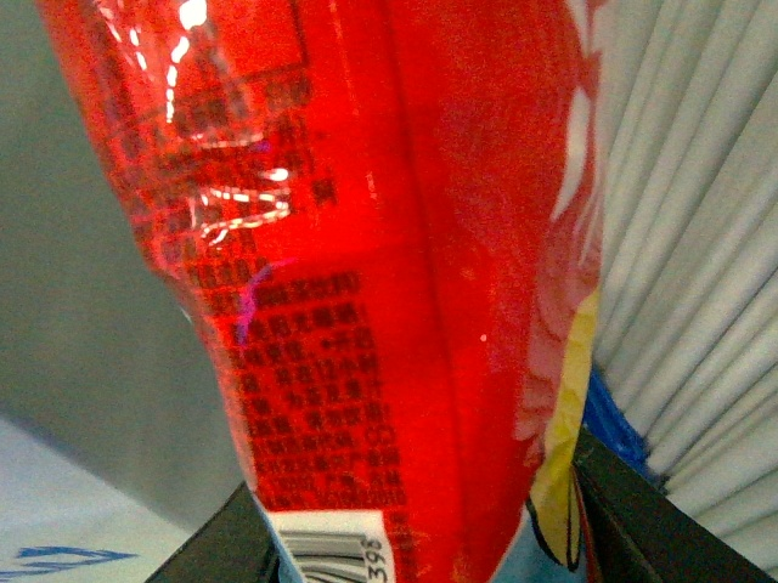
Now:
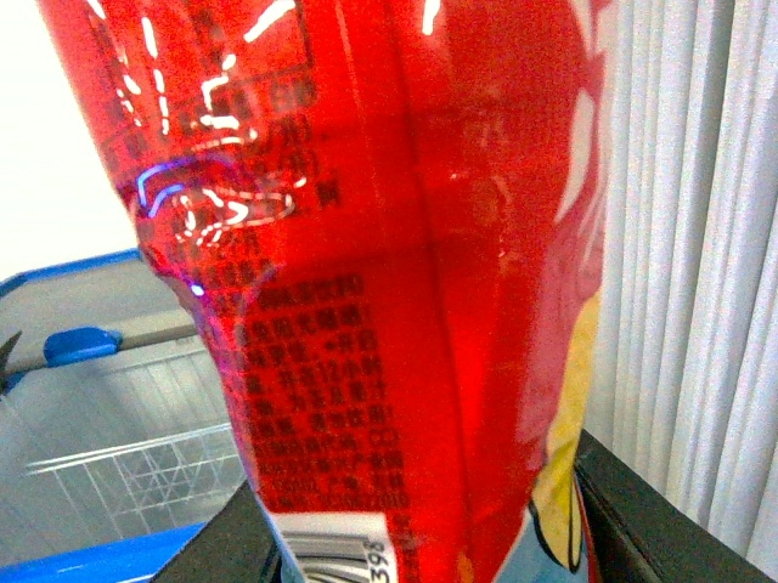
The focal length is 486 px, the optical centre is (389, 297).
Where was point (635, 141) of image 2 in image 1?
out of view
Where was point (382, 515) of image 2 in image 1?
moved
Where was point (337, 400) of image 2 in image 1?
moved
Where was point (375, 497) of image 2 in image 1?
moved
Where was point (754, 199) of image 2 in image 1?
out of view
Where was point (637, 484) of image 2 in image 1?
on the gripper
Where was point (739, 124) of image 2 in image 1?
out of view
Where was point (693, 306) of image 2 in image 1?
[729, 153]
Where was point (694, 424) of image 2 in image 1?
[677, 307]
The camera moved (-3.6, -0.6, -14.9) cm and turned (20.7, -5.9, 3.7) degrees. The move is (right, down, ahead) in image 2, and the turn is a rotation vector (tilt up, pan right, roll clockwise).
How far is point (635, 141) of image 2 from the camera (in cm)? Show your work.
In image 1: out of view, so can't triangulate
Depth ≈ 48.3 cm
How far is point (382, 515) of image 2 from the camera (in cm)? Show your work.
In image 1: it moved, so can't triangulate
Depth ≈ 6.3 cm
